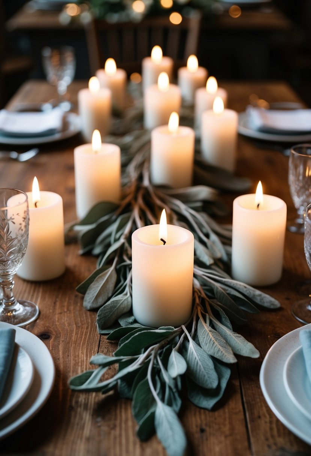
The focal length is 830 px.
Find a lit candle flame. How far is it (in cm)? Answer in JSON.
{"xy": [163, 228], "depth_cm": 99.0}
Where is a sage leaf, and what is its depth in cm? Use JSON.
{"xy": [100, 290], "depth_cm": 104.8}
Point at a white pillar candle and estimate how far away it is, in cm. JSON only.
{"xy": [162, 276], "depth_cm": 97.3}
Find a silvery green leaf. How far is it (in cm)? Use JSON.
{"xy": [200, 365], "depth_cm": 90.5}
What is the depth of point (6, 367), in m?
0.878
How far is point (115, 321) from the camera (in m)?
1.019
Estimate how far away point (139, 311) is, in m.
1.000
